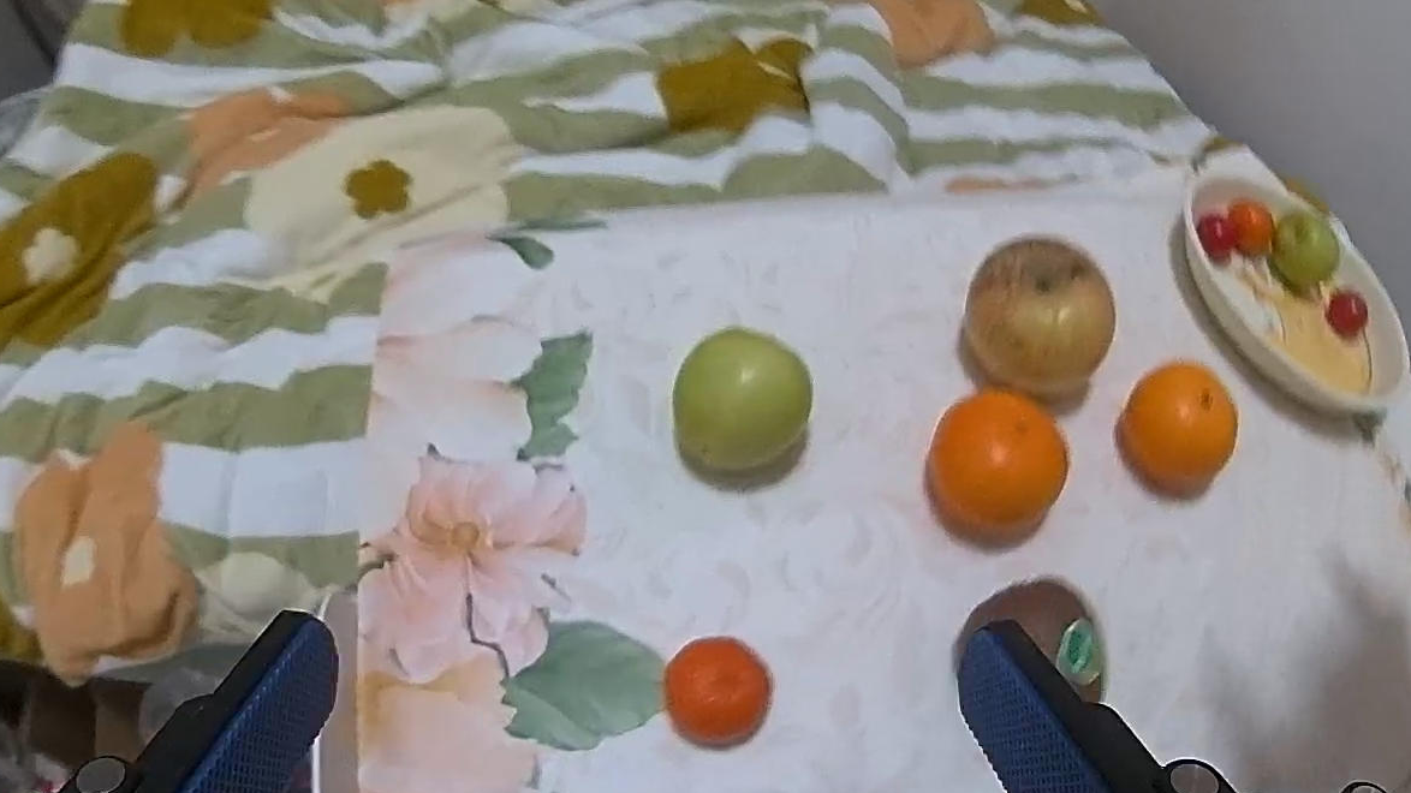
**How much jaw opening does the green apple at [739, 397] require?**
about 2.1in

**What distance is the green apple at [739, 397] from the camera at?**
about 10.6in

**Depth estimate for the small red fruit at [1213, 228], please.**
about 13.8in

